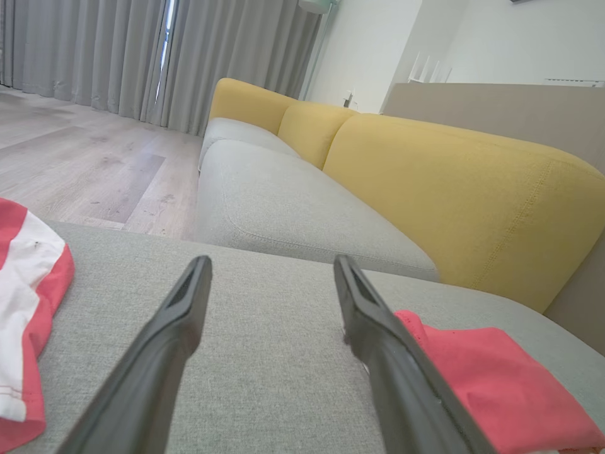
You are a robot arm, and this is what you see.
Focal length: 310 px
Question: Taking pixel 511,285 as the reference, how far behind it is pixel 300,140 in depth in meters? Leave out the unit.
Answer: 1.33

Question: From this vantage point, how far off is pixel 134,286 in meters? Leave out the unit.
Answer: 0.26

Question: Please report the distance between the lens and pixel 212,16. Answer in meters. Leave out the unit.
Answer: 3.03

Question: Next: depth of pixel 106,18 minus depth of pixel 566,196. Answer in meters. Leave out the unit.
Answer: 2.08

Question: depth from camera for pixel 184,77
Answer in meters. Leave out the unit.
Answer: 3.16

